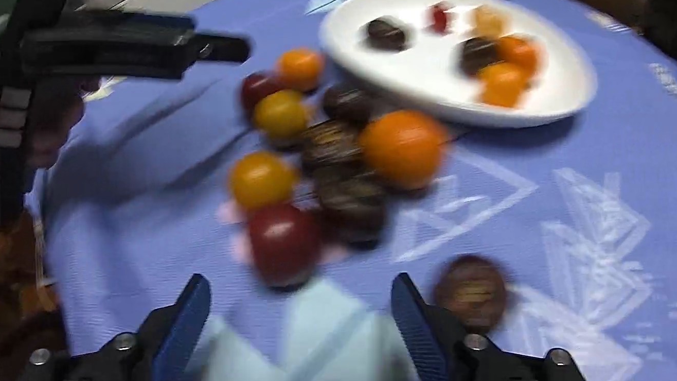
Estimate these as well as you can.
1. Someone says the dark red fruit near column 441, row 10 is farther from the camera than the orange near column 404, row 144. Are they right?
yes
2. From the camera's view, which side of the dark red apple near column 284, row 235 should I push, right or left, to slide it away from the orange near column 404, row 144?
right
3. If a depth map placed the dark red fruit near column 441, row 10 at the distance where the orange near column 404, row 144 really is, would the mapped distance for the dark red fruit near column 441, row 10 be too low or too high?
too low
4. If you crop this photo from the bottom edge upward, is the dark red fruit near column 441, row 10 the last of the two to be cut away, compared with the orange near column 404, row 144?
yes
